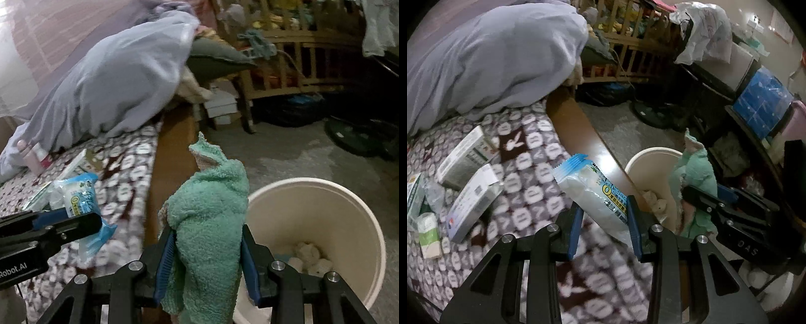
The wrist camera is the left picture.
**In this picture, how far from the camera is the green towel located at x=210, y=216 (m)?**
Somewhere near 0.095 m.

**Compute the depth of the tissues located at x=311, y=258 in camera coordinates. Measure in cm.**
It's 33.9 cm away.

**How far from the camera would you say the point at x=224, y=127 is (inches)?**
About 42.5 in from the camera.

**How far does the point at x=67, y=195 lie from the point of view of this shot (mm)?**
Estimated at 135 mm.

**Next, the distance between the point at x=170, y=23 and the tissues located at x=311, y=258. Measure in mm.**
The distance is about 609 mm.

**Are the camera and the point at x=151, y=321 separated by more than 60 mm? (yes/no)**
yes

